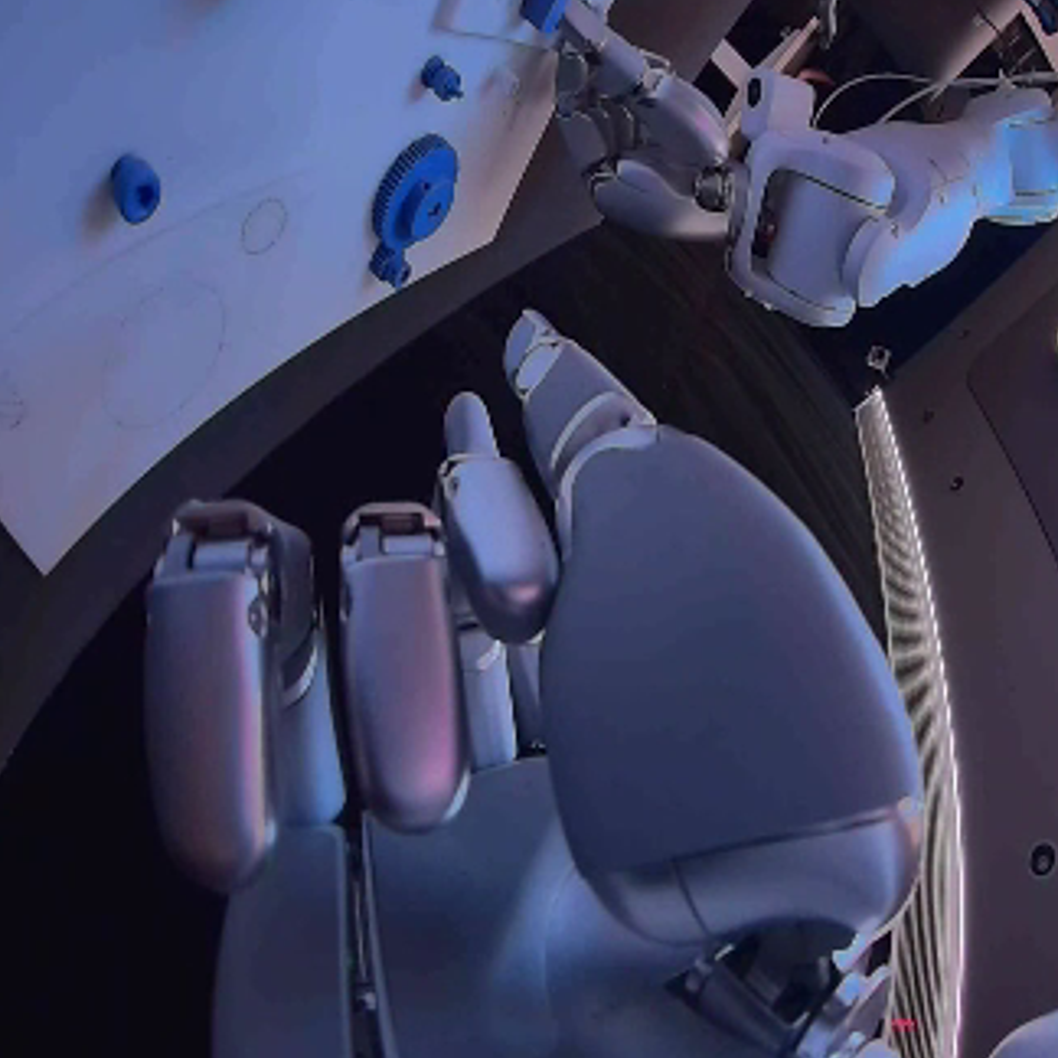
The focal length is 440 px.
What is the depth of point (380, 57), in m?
0.138
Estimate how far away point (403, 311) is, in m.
0.332
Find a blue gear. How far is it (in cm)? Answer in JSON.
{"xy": [416, 194], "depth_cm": 21.1}
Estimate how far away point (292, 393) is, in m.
0.254
